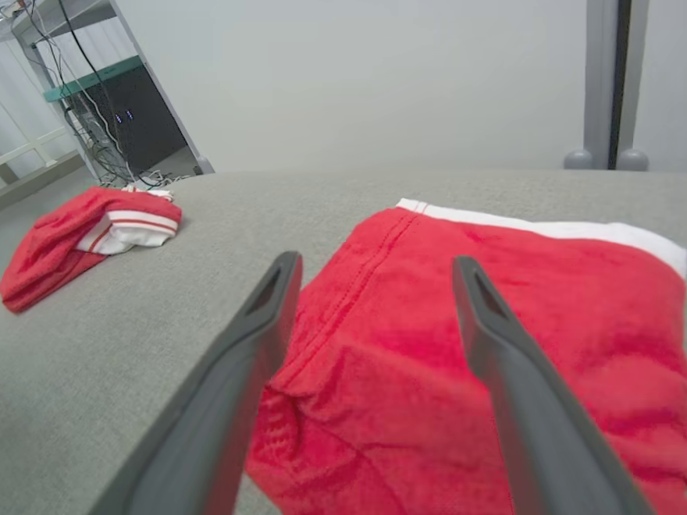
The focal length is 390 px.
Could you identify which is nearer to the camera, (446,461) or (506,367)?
(506,367)

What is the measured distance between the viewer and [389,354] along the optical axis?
0.149 metres

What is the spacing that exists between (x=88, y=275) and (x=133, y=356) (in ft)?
0.612

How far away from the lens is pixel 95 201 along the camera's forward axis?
446 millimetres

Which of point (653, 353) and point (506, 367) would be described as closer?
point (506, 367)

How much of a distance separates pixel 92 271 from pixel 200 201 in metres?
0.141

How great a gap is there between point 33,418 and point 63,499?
8.5cm

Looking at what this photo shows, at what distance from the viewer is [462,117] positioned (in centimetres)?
59.5

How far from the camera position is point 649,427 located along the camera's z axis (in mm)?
117

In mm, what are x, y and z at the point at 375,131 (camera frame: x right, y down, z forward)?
(62, -240, 711)

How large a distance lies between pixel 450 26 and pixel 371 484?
0.582 m

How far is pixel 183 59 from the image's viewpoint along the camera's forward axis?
34.73 inches

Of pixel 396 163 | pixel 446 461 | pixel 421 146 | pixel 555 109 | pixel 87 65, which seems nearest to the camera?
pixel 446 461

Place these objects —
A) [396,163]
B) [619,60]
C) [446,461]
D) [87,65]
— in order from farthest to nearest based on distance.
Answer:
[87,65], [396,163], [619,60], [446,461]

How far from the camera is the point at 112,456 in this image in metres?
0.218

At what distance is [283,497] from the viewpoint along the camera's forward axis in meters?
0.140

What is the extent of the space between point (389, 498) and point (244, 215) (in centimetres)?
32.7

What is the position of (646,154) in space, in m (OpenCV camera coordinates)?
(0.419, -0.144, 0.478)

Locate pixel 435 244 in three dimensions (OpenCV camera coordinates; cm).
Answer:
(4.6, -0.7, 18.9)

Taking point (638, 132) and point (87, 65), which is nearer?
point (638, 132)

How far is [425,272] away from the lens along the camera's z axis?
178 mm

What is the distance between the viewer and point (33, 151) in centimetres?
246.5

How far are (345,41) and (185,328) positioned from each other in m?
0.552
